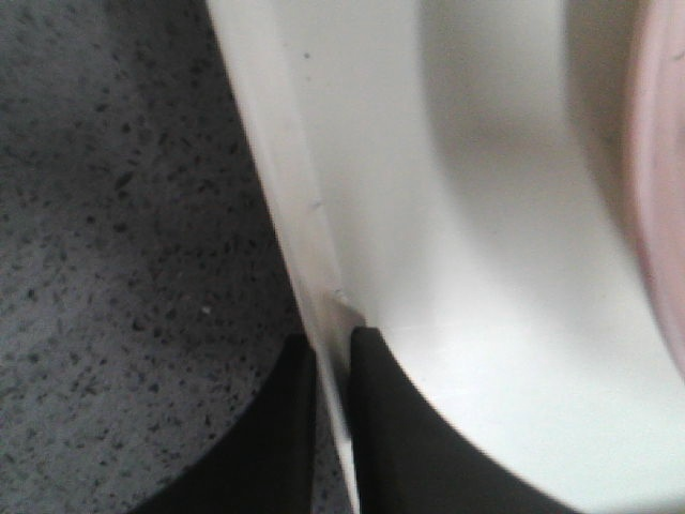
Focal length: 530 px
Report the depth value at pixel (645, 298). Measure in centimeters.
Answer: Somewhere near 12.7 centimeters.
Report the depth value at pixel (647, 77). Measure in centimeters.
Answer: Somewhere near 11.1 centimeters.
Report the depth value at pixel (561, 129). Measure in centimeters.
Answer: Somewhere near 11.9 centimeters.
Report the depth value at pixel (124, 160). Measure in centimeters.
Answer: Somewhere near 12.7 centimeters.
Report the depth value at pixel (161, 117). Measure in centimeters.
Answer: Somewhere near 12.5 centimeters.
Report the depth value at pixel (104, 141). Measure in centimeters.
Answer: Somewhere near 12.7 centimeters.
